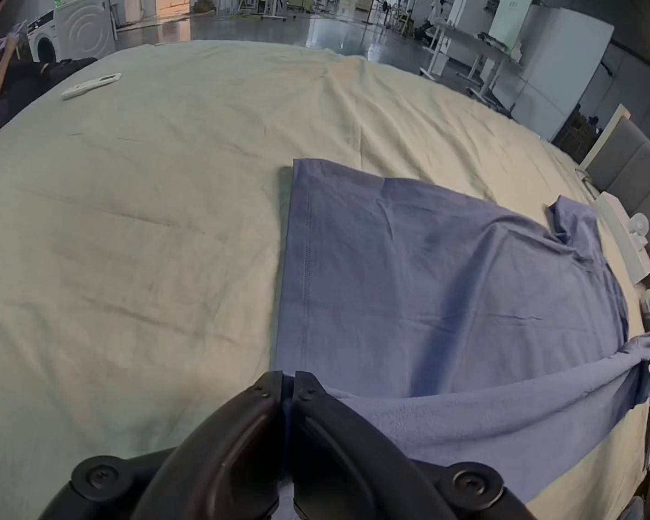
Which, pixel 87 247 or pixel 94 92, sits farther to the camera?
pixel 94 92

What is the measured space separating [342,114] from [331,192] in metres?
0.192

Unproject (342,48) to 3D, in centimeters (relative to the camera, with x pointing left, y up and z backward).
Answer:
(-31.0, 276.9, -271.8)

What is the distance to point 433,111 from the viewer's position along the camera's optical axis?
1.539 ft

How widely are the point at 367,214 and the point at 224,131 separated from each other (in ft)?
0.671

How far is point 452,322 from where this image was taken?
0.200 meters

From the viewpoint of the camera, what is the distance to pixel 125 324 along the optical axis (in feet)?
0.475

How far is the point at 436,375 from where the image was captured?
173mm

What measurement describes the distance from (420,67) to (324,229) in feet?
13.211

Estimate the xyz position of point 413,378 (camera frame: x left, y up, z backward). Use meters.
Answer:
(-0.065, -0.084, -0.170)

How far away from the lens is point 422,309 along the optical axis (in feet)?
0.666

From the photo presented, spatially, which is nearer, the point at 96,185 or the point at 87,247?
the point at 87,247

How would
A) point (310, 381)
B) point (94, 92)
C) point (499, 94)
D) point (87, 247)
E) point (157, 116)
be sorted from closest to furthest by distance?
1. point (310, 381)
2. point (87, 247)
3. point (157, 116)
4. point (94, 92)
5. point (499, 94)

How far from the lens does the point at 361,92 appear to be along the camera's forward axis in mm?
436

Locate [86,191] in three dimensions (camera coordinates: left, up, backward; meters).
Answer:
(0.254, 0.076, -0.196)

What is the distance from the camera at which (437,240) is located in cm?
24.8

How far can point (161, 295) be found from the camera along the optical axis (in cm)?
16.3

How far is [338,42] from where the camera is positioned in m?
2.897

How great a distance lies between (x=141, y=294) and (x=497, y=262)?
0.343 metres

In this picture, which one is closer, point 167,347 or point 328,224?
point 167,347

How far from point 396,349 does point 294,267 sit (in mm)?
98

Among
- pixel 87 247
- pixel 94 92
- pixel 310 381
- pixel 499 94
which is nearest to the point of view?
pixel 310 381

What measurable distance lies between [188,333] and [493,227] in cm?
32.5
